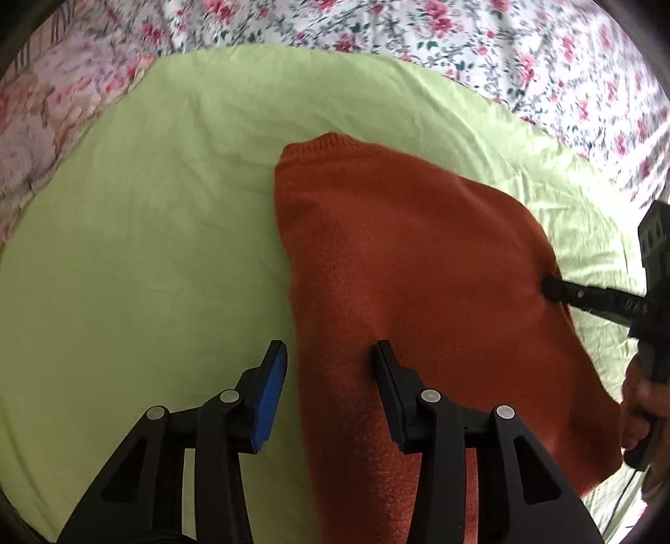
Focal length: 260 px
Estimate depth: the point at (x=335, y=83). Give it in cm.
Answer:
Close to 21.8 cm.
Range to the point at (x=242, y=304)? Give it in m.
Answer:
The camera is 0.148 m from the point at (x=242, y=304).
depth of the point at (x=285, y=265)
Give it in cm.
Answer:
Approximately 16.0 cm.
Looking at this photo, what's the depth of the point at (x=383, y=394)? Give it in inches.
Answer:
Approximately 3.5 in.
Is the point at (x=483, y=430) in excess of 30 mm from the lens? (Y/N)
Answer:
Y.
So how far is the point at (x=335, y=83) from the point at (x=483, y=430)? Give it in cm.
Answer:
Estimated: 30.5 cm.
